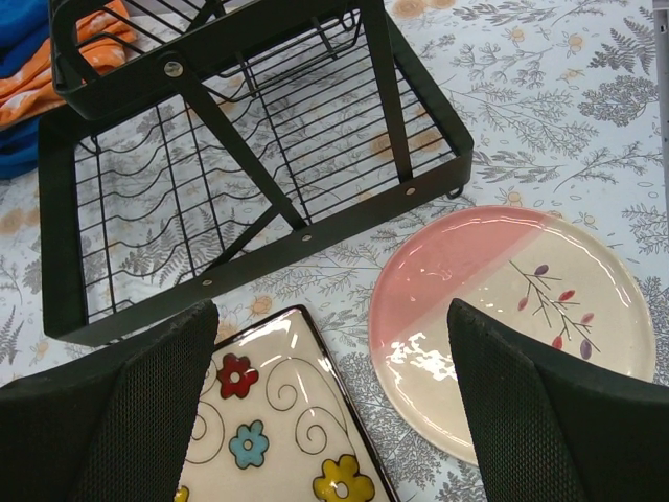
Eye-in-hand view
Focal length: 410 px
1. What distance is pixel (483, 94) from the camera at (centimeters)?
Close to 42.3 cm.
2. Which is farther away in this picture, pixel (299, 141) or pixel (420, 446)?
Pixel (299, 141) is more distant.
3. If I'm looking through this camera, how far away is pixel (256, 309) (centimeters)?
Estimated at 39.4 cm.
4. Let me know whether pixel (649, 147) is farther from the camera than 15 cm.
yes
